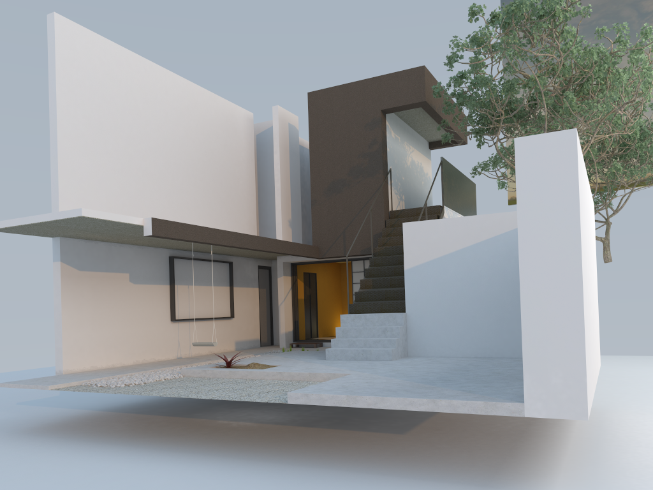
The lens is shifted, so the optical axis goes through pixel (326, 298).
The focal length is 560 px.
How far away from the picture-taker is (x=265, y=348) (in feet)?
44.5

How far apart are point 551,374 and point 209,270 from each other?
29.0 feet

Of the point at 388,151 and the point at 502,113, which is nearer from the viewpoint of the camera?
the point at 502,113

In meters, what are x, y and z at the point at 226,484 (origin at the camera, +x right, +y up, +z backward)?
(-0.93, -1.73, -5.24)

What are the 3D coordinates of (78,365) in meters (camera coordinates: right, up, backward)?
(-4.05, -1.09, -9.18)

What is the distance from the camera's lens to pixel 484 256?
885 centimetres

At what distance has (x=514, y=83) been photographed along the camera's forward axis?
9282 mm

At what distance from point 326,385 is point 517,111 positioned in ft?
23.7

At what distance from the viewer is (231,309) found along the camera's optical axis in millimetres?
12802

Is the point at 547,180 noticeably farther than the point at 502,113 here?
No

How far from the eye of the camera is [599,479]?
16.5 ft

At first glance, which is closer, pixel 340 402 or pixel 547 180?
pixel 547 180

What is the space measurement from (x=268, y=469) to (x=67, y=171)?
6258mm

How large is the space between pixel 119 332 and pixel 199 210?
3365 millimetres

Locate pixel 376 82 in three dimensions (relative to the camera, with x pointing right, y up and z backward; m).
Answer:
(1.06, 4.58, -11.98)

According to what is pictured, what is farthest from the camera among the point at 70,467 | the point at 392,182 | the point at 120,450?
the point at 392,182

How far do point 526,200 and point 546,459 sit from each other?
271 centimetres

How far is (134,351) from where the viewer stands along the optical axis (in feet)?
33.7

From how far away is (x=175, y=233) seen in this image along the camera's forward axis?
850cm

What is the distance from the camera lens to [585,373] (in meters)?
4.53

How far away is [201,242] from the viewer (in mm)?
9057

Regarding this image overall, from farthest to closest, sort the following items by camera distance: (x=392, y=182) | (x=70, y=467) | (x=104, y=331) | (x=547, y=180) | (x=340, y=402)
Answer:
(x=392, y=182), (x=104, y=331), (x=70, y=467), (x=340, y=402), (x=547, y=180)

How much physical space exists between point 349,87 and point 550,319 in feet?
29.8
